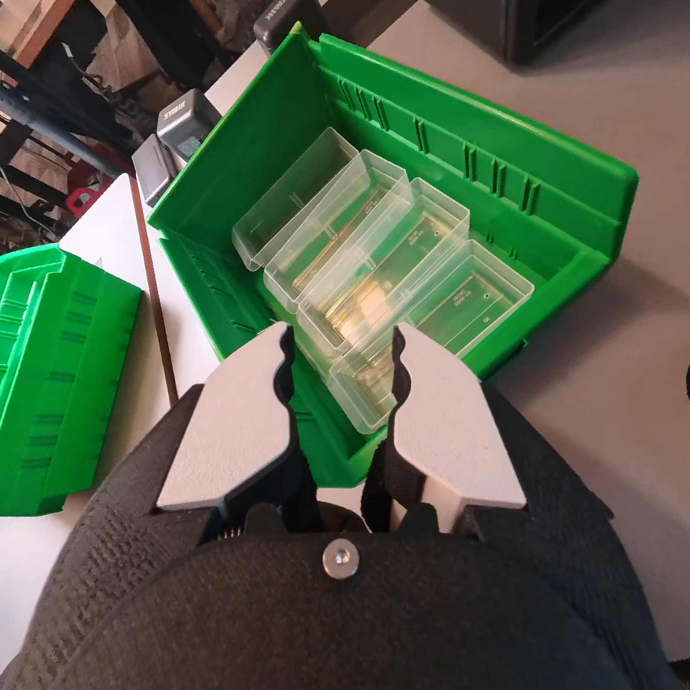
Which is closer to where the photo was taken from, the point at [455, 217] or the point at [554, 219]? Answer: point at [554, 219]
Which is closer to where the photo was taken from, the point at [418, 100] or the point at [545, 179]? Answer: point at [545, 179]
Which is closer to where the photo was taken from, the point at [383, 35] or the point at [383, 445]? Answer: point at [383, 445]
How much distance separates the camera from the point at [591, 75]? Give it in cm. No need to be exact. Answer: 24
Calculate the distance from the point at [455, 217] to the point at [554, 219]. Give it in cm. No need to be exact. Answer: 8
